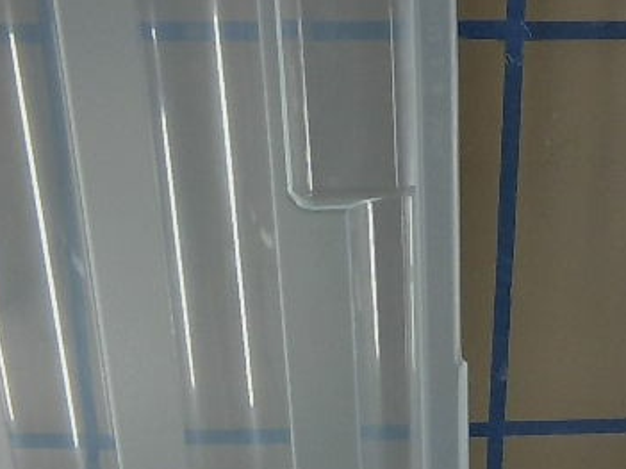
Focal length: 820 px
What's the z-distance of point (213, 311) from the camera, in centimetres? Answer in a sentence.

The camera is separated from point (213, 311) by 48.5 cm.

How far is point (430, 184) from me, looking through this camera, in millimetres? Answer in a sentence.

Relative to the camera, point (430, 184) sits at a depth of 307 mm.

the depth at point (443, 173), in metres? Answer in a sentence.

From where the picture was taken, point (443, 173) is about 0.303 m away.

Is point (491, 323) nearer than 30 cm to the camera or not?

No

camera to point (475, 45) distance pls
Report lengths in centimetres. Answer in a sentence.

Seen from the camera, point (475, 45) lies at a depth of 43.1 cm.

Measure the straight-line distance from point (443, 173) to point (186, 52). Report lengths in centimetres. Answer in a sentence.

The actual distance between point (443, 173) and point (186, 52) is close to 19.3 cm.

